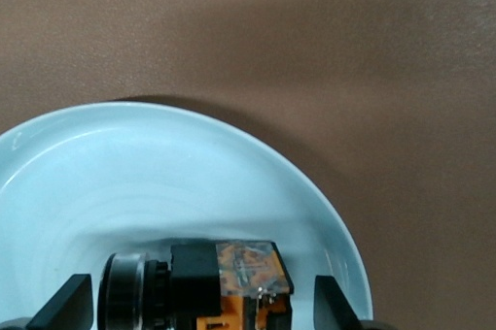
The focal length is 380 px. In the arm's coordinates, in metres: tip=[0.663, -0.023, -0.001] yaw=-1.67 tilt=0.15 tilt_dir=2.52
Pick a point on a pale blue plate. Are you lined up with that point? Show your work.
Pale blue plate: pixel (107, 178)
Spot straight below the gripper: (203, 295)
Error right in the picture: about -0.037 m
Error up in the picture: about 0.055 m
Picture right, in the arm's axes = (cos(yaw), sin(yaw)) = (cos(-1.67), sin(-1.67)) = (-0.099, -0.995)
Picture up, in the arm's axes = (-sin(yaw), cos(yaw)) = (0.995, -0.099)
Move = error right * picture right + error up * picture up = -0.037 * (-0.099, -0.995) + 0.055 * (0.995, -0.099) = (0.058, 0.031) m
Target = tip + move = (0.663, -0.023) + (0.058, 0.031) = (0.721, 0.008) m
Distance to move = sqrt(0.058^2 + 0.031^2) = 0.066 m
Lined up (within 0.02 m)? 0.066 >= 0.02, so no
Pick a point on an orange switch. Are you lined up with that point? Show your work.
Orange switch: pixel (242, 289)
Spot straight below the gripper: (203, 295)
Error right in the picture: about 0.018 m
Error up in the picture: about 0.023 m
Picture right, in the arm's axes = (cos(yaw), sin(yaw)) = (cos(-1.67), sin(-1.67)) = (-0.099, -0.995)
Picture up, in the arm's axes = (-sin(yaw), cos(yaw)) = (0.995, -0.099)
Move = error right * picture right + error up * picture up = 0.018 * (-0.099, -0.995) + 0.023 * (0.995, -0.099) = (0.021, -0.020) m
Target = tip + move = (0.663, -0.023) + (0.021, -0.020) = (0.684, -0.043) m
Distance to move = sqrt(0.021^2 + (-0.020)^2) = 0.029 m
Lined up (within 0.02 m)? 0.029 >= 0.02, so no
